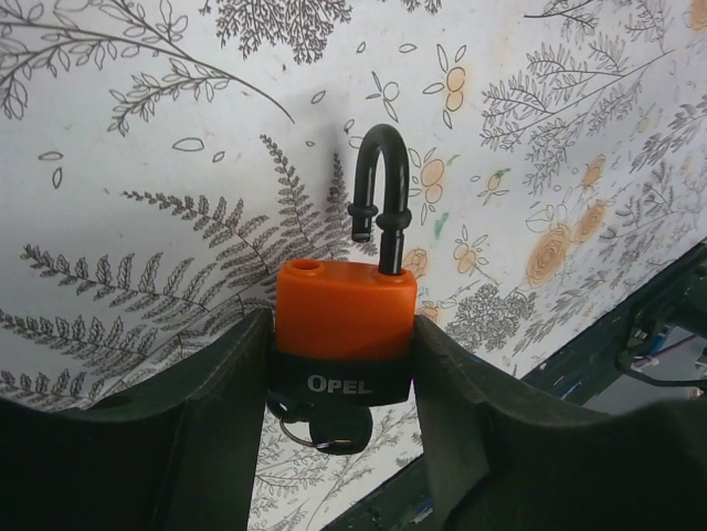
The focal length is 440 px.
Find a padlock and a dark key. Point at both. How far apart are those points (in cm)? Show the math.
Padlock: pixel (345, 314), depth ≈ 12.5 cm
Dark key: pixel (345, 426), depth ≈ 14.1 cm
Offset in the image plane ≈ 3.8 cm
Depth offset = 14.1 - 12.5 = 1.6 cm
Distance = √(offset in the image plane² + depth offset²) = √(3.8² + 1.6²) = 4.1 cm
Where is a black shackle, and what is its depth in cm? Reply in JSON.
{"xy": [383, 138], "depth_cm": 12.0}
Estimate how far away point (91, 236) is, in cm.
11.9
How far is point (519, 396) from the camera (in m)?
0.08
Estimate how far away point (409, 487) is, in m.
0.30
